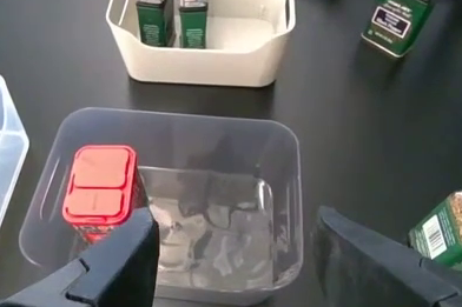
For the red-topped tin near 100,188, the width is 5 centimeters.
